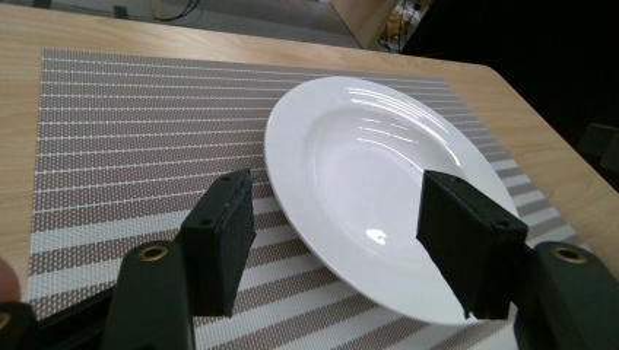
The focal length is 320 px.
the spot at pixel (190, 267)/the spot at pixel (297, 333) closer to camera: The spot at pixel (190, 267)
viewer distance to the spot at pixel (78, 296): 14.8 centimeters
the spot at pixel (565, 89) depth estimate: 101.8 centimeters
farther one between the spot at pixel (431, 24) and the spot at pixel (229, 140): The spot at pixel (431, 24)
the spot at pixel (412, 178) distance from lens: 28.6 centimeters
